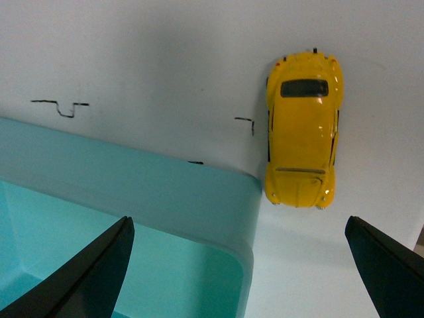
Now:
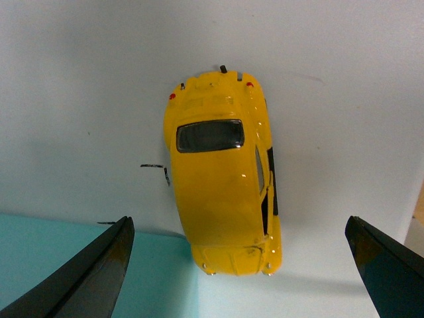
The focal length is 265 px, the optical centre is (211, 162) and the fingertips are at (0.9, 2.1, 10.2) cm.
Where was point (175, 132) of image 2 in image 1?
[280, 85]
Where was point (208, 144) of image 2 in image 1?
[303, 93]
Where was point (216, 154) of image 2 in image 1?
[307, 100]
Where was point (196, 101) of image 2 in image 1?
[296, 67]
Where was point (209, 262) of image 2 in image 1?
[279, 189]
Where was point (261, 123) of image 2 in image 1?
[337, 89]
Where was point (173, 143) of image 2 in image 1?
[278, 92]
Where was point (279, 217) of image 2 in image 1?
[333, 169]
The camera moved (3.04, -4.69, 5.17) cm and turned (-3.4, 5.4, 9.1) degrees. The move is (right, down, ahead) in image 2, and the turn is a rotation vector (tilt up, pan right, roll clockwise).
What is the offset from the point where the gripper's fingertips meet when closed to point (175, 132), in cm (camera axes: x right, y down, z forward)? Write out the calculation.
Match in image 1: (280, 85)
Lens distortion: small
Corrected for the turn = (280, 85) rotated by (3.4, -5.4, -9.1) degrees = (241, 61)
Parallax in y = 61 - 132 = -71 px
Pixels from centre = 61 - 162 = -101 px
Depth = (focal length * move down - pixels from centre * move ahead) / parallax = (265 * (-4.69) - (-101) * 5.17) / (-71) = (-1242.85 - (-522.17)) / (-71) = -720.68 / (-71) = 10.2 cm
Right of the camera = (x - centre x) * depth / focal length = (175 - 211) * 10.2 / 265 = -1.4 cm
Down from the camera = (y - centre y) * depth / focal length = (132 - 162) * 10.2 / 265 = -1.2 cm
Offset = (right, down, depth) - fingertips = (-1.4, -1.2, 10.2) - (0.9, 2.1, 10.2) = (-2.3, -3.3, 0.0) cm
Is that point where the fingertips would close? no
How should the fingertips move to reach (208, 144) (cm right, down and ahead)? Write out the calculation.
Match in image 1: (303, 93)
Lens distortion: small
Corrected for the turn = (303, 93) rotated by (3.4, -5.4, -9.1) degrees = (264, 66)
Parallax in y = 66 - 144 = -78 px
Pixels from centre = 66 - 162 = -96 px
Depth = (focal length * move down - pixels from centre * move ahead) / parallax = (265 * (-4.69) - (-96) * 5.17) / (-78) = (-1242.85 - (-496.32)) / (-78) = -746.53 / (-78) = 9.6 cm
Right of the camera = (x - centre x) * depth / focal length = (208 - 211) * 9.6 / 265 = -0.1 cm
Down from the camera = (y - centre y) * depth / focal length = (144 - 162) * 9.6 / 265 = -0.7 cm
Offset = (right, down, depth) - fingertips = (-0.1, -0.7, 9.6) - (0.9, 2.1, 10.2) = (-1.0, -2.8, -0.6) cm
Is that point where the fingertips would close? no
